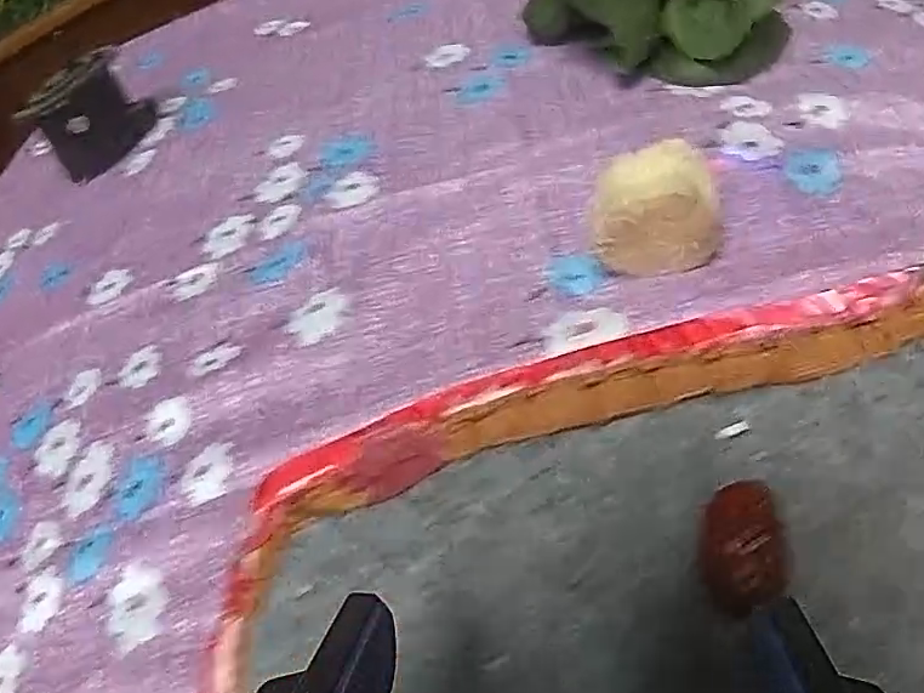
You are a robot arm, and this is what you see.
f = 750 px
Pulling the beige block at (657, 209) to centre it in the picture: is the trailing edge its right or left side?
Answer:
right
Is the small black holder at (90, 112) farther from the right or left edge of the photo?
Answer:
right
